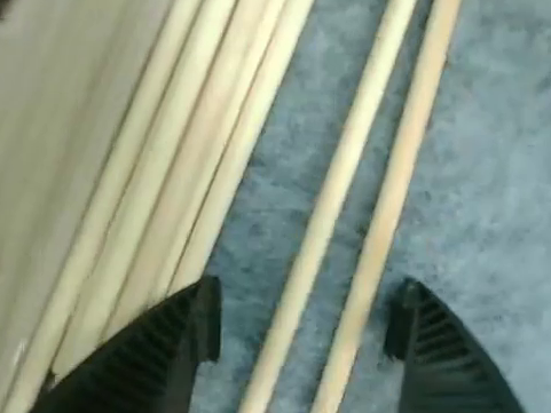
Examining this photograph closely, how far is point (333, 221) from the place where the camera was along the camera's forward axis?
0.12 metres

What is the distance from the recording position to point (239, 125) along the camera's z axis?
0.391ft

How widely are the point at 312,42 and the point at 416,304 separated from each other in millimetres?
63

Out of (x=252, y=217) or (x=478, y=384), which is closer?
(x=478, y=384)

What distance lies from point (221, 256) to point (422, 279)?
49 millimetres

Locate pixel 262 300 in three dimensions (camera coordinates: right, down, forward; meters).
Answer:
(-0.003, 0.023, 0.125)

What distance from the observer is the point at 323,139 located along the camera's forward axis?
122 mm

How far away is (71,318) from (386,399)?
79 mm

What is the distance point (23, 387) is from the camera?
12.4 cm

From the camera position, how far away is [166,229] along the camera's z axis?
0.12m

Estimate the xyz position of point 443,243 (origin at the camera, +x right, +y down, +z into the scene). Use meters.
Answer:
(0.040, 0.009, 0.126)

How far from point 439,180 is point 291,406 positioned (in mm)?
65

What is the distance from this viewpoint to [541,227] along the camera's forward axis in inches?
4.98

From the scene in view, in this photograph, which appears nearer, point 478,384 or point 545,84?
point 478,384

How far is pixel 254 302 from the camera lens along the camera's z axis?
4.93 inches

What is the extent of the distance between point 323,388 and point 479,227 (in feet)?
0.18

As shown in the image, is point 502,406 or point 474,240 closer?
point 502,406

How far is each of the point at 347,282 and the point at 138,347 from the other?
0.168ft

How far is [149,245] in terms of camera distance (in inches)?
4.77

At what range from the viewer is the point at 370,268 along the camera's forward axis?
0.12 metres

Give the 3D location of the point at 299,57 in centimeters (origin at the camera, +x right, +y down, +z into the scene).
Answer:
(0.6, -3.4, 11.9)
